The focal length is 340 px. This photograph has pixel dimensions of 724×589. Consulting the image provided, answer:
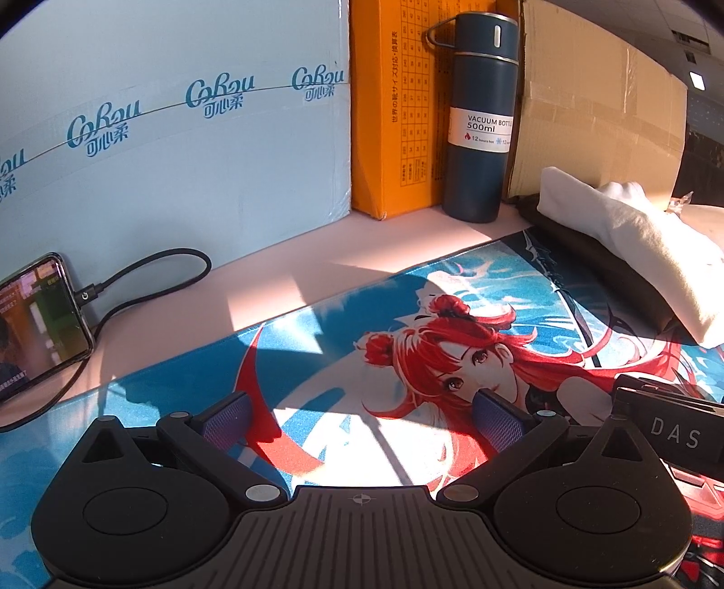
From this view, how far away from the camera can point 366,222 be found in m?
0.327

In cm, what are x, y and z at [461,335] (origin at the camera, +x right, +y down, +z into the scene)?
(5.7, 1.4, 19.3)

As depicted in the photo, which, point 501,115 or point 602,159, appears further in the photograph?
point 602,159

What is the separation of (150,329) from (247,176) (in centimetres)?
13.6

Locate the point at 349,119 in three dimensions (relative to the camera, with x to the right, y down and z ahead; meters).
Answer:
(-0.014, -0.176, 0.276)

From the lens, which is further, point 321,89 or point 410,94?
point 410,94

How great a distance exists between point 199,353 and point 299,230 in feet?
0.527

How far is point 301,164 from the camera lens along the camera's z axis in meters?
0.267

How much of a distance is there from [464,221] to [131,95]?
32.3 centimetres

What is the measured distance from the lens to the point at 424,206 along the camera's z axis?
0.357m

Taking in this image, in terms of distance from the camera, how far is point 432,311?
0.211 metres

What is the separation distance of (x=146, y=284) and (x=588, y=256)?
0.363 metres

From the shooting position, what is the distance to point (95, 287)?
175 mm

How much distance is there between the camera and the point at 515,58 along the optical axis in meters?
0.230

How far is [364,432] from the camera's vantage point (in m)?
0.142

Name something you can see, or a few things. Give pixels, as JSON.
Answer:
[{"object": "black cable", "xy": [154, 295]}]

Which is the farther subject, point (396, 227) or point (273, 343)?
point (396, 227)

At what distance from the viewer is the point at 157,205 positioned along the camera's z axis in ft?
0.646
